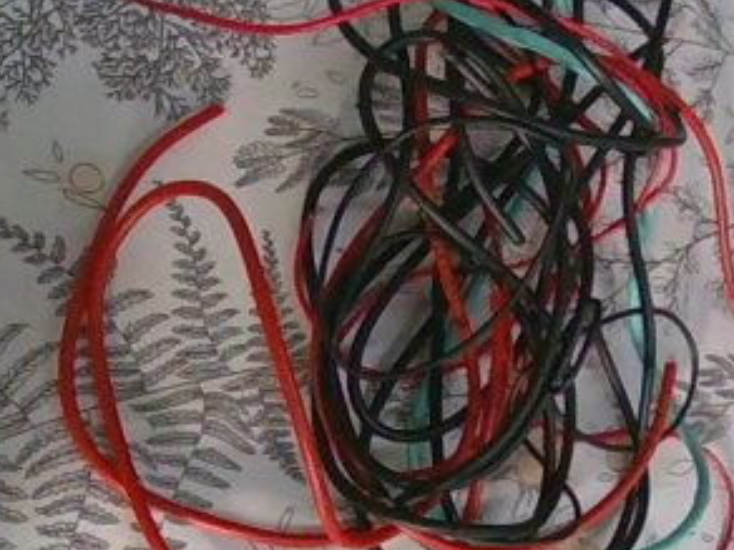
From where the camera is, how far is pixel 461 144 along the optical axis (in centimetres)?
23.9

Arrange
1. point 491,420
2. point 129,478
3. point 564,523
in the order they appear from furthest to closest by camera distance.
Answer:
point 564,523
point 491,420
point 129,478

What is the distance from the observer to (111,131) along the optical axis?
23.2cm

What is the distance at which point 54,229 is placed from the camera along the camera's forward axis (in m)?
0.221

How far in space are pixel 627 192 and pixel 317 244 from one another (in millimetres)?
86

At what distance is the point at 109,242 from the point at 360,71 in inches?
3.31

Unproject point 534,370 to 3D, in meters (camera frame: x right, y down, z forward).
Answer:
(0.040, 0.023, 0.229)

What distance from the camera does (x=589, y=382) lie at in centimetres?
27.3

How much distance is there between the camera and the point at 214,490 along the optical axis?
8.75 inches

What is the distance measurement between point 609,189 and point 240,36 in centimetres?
11.7

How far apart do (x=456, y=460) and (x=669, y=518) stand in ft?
0.266

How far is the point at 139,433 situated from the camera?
0.218 metres

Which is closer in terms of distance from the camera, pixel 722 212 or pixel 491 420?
pixel 491 420

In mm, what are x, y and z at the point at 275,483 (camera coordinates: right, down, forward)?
(-21, 49, 228)

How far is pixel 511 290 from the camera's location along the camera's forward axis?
0.761ft

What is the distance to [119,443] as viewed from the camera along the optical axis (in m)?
0.213

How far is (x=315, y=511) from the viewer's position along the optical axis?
9.08 inches

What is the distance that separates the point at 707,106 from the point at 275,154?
6.14 inches

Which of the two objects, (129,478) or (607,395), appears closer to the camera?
(129,478)

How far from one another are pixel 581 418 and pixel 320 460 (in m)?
0.085

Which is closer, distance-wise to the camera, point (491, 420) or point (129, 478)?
point (129, 478)

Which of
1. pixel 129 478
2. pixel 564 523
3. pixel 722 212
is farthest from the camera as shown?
pixel 722 212

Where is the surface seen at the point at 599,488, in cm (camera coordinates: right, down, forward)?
(6.5, 5.9, 26.6)
